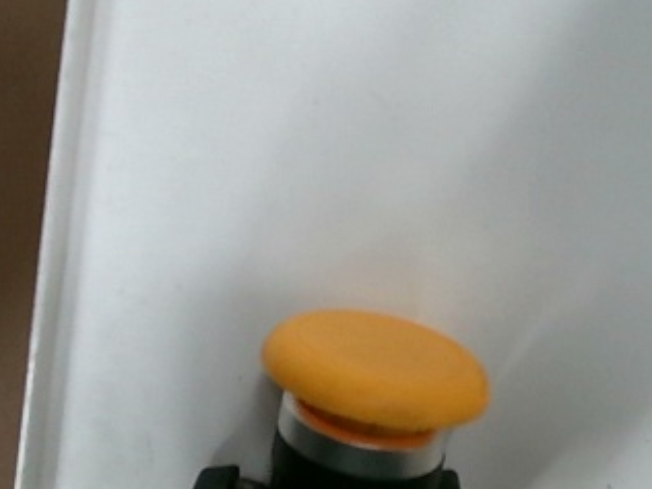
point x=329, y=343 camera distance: 138 millimetres
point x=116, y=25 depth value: 170 millimetres
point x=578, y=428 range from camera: 178 millimetres
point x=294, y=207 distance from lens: 174 millimetres
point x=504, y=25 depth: 166 millimetres
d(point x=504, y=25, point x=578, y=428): 91 millimetres
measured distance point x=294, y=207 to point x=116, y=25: 53 millimetres
